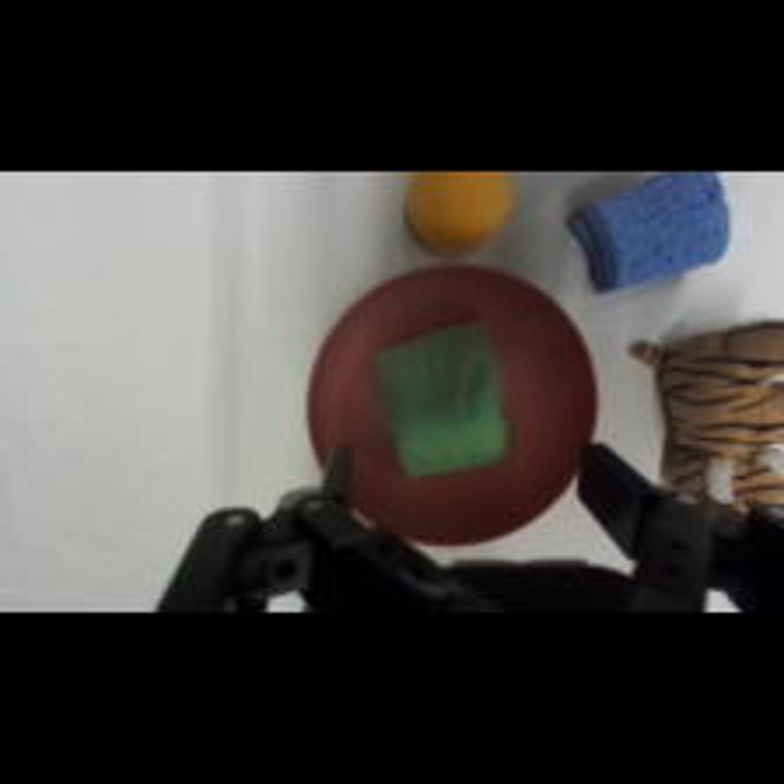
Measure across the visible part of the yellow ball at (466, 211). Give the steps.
Physical size ≈ 5.5 cm
Opposite edges: (411, 211), (505, 211)
Size in the image = 505 − 411 = 94 px
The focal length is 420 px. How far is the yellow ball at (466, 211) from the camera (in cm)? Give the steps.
Distance from the camera = focal length × physical size ÷ size in the image = 420 × 5.5 ÷ 94 = 24.6 cm
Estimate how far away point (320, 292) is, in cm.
30.5
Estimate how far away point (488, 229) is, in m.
0.252
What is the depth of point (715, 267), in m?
0.297
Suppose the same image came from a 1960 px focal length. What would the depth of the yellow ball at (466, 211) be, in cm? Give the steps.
Distance from the camera = focal length × physical size ÷ size in the image = 1960 × 5.5 ÷ 94 = 114.7 cm
